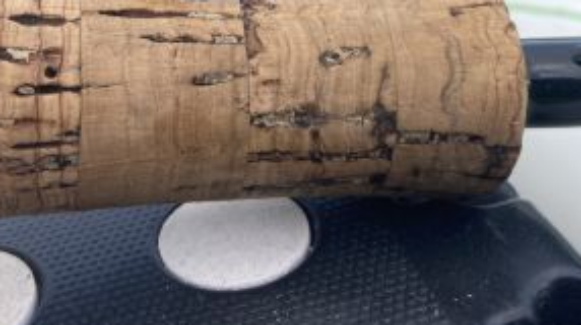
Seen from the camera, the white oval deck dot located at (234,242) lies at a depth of 0.179 m.
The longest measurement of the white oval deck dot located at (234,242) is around 0.018 m.
